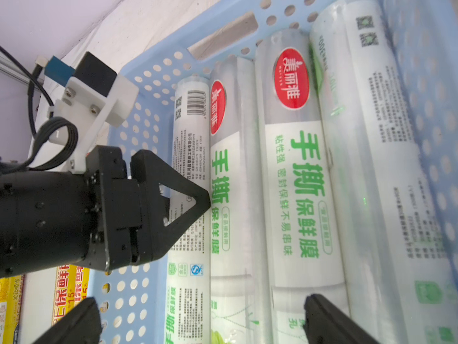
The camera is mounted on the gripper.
Input: Say whether the arm needs to shift left or right to align with the plastic wrap roll at pixel (402, 291).
Output: right
